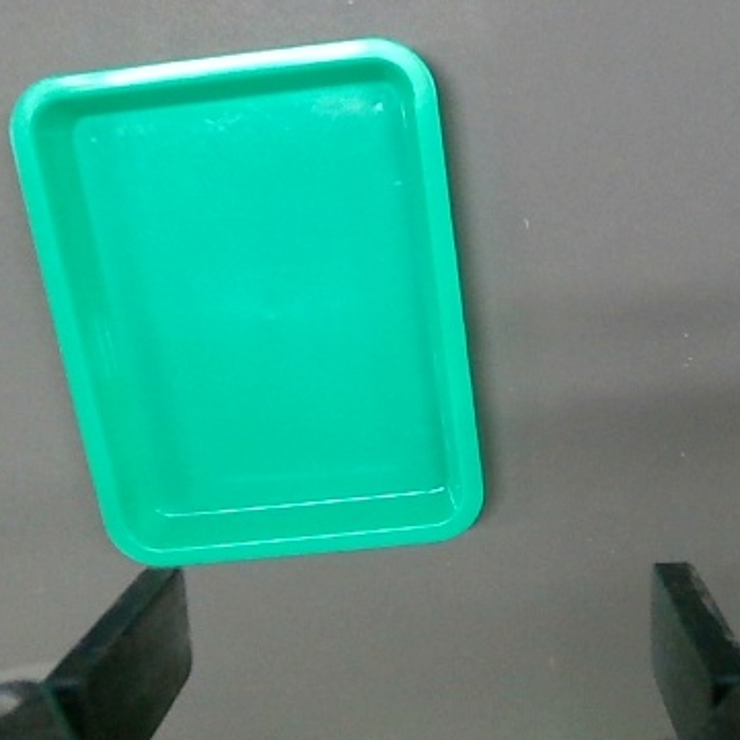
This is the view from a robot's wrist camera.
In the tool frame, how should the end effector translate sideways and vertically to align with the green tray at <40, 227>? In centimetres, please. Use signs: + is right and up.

[-26.2, 8.9]

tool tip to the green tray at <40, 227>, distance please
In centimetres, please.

44.0

